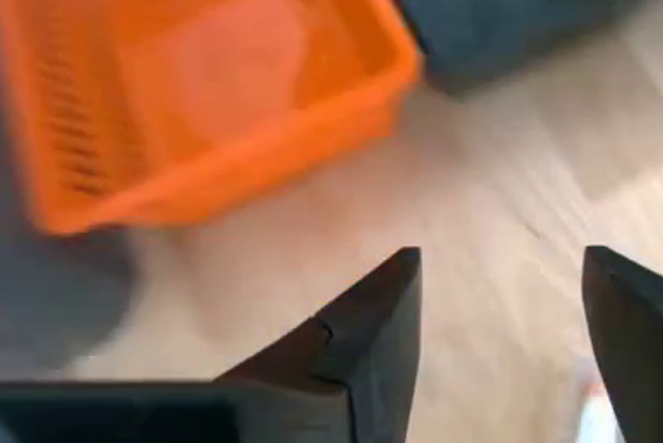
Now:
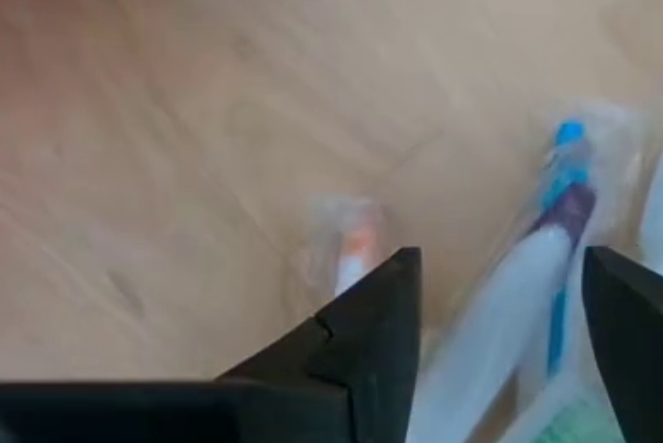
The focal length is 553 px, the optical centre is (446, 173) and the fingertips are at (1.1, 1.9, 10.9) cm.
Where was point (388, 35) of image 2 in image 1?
[634, 242]
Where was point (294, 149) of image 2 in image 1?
[561, 309]
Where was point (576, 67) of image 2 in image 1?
out of view
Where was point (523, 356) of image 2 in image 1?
out of view
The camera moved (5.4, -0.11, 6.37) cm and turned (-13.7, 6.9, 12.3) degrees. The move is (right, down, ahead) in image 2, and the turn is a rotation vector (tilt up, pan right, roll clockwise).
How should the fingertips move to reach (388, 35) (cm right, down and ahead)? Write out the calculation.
In image 1: (634, 242)
Lens distortion: small
Corrected for the turn = (634, 242) rotated by (13.7, -6.9, -12.3) degrees = (559, 76)
Shift in x = 559 - 388 = 171 px
Pixels from centre = 559 - 446 = 113 px
Depth = (focal length · move right - pixels from centre · move ahead) / shift = (553 · 5.4 - 113 · 6.37) / 171 = (2986.2 - 719.81) / 171 = 2266.39 / 171 = 13.3 cm
Right of the camera = (x - centre x) · depth / focal length = (388 - 446) · 13.3 / 553 = -1.4 cm
Down from the camera = (y - centre y) · depth / focal length = (35 - 173) · 13.3 / 553 = -3.3 cm
From the fingertips = (right, down, depth) - fingertips = (-1.4, -3.3, 13.3) - (1.1, 1.9, 10.9) = (-2.5, -5.2, 2.4) cm
Between the fingers? no
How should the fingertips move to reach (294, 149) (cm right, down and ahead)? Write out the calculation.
In image 1: (561, 309)
Lens distortion: small
Corrected for the turn = (561, 309) rotated by (13.7, -6.9, -12.3) degrees = (502, 154)
Shift in x = 502 - 294 = 208 px
Pixels from centre = 502 - 446 = 56 px
Depth = (focal length · move right - pixels from centre · move ahead) / shift = (553 · 5.4 - 56 · 6.37) / 208 = (2986.2 - 356.72) / 208 = 2629.48 / 208 = 12.6 cm
Right of the camera = (x - centre x) · depth / focal length = (294 - 446) · 12.6 / 553 = -3.5 cm
Down from the camera = (y - centre y) · depth / focal length = (149 - 173) · 12.6 / 553 = -0.5 cm
From the fingertips = (right, down, depth) - fingertips = (-3.5, -0.5, 12.6) - (1.1, 1.9, 10.9) = (-4.6, -2.4, 1.7) cm
Between the fingers? no
